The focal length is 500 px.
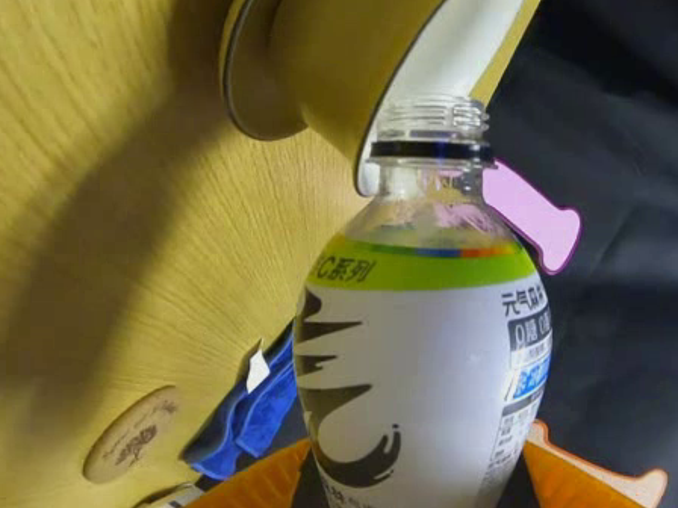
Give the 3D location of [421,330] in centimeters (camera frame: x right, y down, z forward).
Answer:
(1.4, 1.5, 7.9)

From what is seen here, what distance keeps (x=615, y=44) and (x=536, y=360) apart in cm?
91.9

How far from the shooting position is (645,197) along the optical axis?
0.712 meters

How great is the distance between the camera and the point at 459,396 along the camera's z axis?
0.258 ft

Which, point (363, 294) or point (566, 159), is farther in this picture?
point (566, 159)

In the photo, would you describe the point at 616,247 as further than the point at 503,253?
Yes

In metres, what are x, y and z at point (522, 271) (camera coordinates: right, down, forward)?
(0.034, 0.004, 0.086)

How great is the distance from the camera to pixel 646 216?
70.5 cm

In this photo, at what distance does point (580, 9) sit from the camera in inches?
28.14

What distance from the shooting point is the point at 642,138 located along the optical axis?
73.1cm

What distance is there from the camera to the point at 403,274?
0.082 metres

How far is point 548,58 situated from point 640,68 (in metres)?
0.186

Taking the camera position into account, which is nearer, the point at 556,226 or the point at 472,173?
the point at 472,173

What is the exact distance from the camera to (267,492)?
101mm

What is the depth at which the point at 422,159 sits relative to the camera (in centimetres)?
9.1

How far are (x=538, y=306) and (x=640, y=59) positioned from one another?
0.913m

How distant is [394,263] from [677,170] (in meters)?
0.888

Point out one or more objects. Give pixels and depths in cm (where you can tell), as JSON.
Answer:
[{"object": "saucer", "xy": [267, 14]}, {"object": "teacup", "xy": [380, 21], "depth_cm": 7.8}, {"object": "bottle", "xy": [418, 384], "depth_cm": 7.9}, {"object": "round coaster", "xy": [133, 434]}]
